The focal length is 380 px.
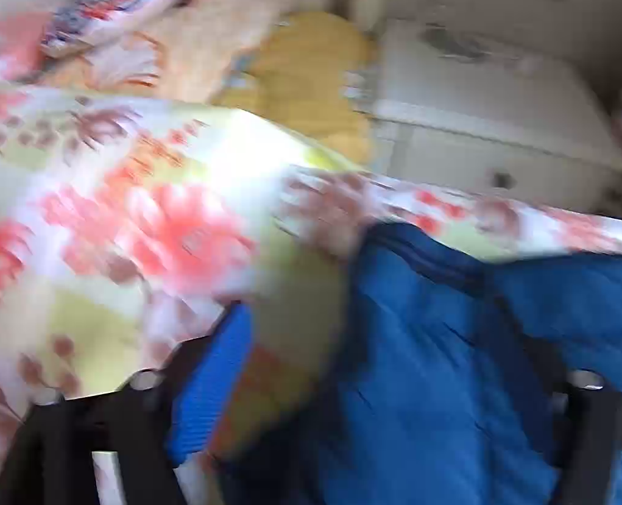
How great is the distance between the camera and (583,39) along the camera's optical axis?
2.097 feet

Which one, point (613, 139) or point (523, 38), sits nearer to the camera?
point (613, 139)

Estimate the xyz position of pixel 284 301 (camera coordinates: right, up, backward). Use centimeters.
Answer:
(-1.6, -2.8, -21.8)

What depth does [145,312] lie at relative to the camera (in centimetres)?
19.1

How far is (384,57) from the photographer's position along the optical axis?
64.4 centimetres

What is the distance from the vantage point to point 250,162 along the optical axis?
0.832 ft

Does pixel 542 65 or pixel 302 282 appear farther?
pixel 542 65

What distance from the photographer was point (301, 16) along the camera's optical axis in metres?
0.693

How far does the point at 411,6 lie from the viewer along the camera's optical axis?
0.696m

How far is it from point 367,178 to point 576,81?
0.799 m

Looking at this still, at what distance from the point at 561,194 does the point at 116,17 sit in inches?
34.75

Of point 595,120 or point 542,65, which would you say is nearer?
point 595,120

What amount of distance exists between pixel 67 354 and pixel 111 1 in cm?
59.3

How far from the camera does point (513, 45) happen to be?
2.336ft

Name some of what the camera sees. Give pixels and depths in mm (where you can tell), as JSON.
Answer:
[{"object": "sheet", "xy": [63, 246], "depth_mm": 180}, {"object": "jacket", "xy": [429, 356]}]

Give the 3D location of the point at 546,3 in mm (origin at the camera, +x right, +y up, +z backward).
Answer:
(530, 572, -600)

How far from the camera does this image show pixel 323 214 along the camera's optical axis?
25.1 cm

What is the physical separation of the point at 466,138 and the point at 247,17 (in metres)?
0.454
